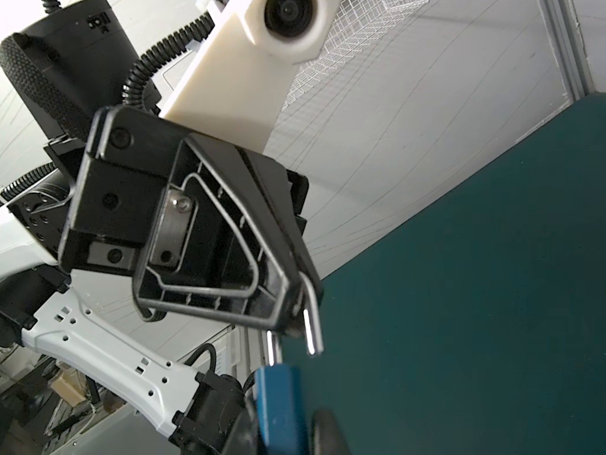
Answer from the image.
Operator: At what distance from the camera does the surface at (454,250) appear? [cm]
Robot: Around 62.8 cm.
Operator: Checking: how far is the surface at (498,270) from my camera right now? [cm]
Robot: Its depth is about 55.7 cm.
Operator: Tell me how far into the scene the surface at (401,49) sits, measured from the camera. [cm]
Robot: 67.3 cm from the camera.
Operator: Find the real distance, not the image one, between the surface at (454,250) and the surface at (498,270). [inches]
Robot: Close to 3.2 in.
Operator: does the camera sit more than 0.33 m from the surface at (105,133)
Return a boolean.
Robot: false
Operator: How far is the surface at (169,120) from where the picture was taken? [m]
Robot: Maybe 0.146 m.
